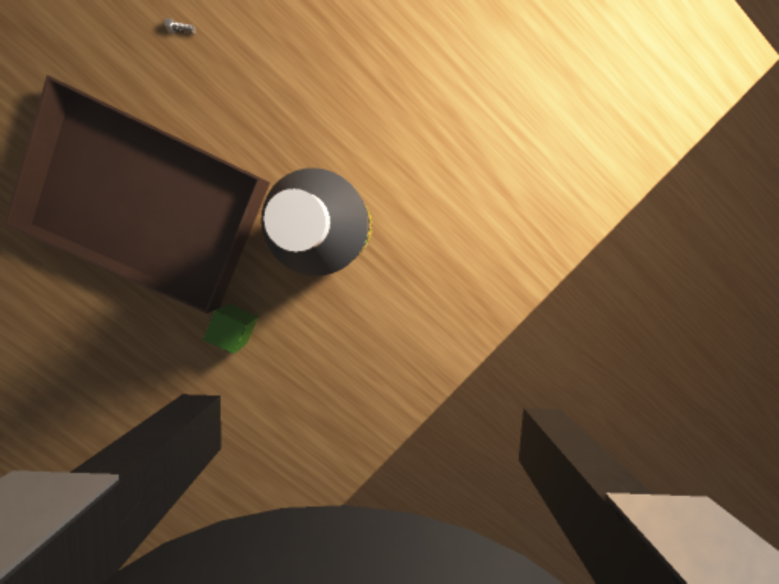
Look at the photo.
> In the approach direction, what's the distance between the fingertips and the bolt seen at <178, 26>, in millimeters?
Around 194 mm to go.
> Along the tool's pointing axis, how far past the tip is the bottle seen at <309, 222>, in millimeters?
About 51 mm, forward only.
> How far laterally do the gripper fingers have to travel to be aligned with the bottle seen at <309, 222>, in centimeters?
Estimate: 3.2 cm left.
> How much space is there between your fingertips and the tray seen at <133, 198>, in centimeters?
About 32.8 cm.
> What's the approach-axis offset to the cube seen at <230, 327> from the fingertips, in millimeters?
184 mm from the fingertips.
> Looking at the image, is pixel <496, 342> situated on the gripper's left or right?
Right.
